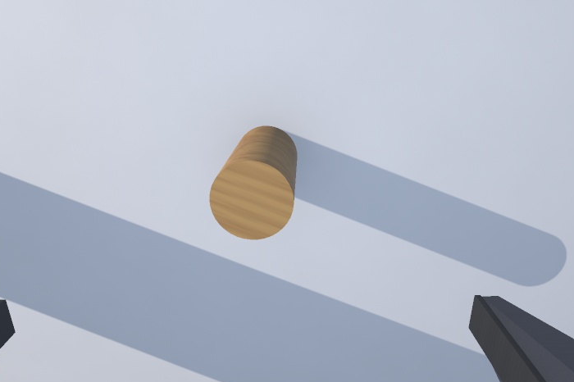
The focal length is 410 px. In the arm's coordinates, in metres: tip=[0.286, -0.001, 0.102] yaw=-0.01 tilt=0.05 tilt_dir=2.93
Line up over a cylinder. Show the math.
Cylinder: pixel (257, 184)
Where the gripper would land: (269, 195)
Offset right in the picture ≈ -0.004 m
Offset up in the picture ≈ 0.005 m
Picture right, in the arm's axes = (cos(yaw), sin(yaw)) = (cos(-0.01), sin(-0.01)) = (1.000, -0.010)
Picture up, in the arm's axes = (-sin(yaw), cos(yaw)) = (0.010, 1.000)
Move = offset right · picture right + offset up · picture up = -0.004 · (1.000, -0.010) + 0.005 · (0.010, 1.000) = (-0.004, 0.005) m
Target = tip + move = (0.286, -0.001) + (-0.004, 0.005) = (0.282, 0.004) m
Length of the move = √((-0.004)² + 0.005²) = 0.006 m
Lined up before the move (within 0.02 m)? 0.006 < 0.02, so yes
